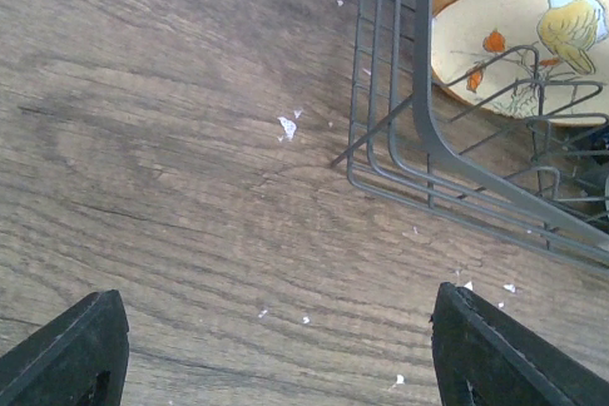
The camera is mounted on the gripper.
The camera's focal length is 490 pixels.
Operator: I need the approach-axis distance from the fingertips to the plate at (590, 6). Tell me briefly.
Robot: About 0.207 m along the axis.
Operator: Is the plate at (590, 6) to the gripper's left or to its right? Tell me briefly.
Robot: Right, as far as I can tell.
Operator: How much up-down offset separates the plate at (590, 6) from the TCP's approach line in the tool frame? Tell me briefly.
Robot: That's 0.024 m up, gripper frame.
